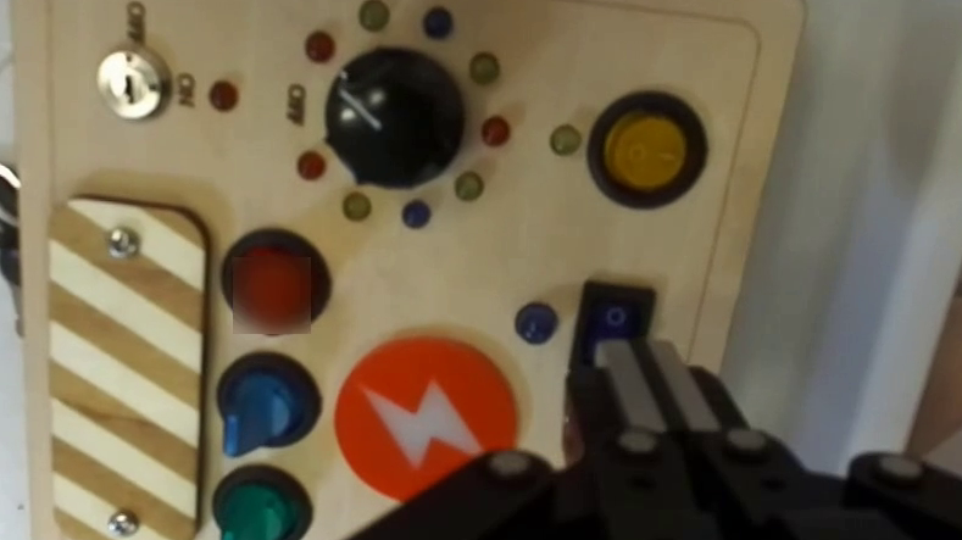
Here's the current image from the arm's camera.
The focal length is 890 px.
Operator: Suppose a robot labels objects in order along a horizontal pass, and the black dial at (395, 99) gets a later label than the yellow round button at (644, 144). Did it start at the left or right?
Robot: right
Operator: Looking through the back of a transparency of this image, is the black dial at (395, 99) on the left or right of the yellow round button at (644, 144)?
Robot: right
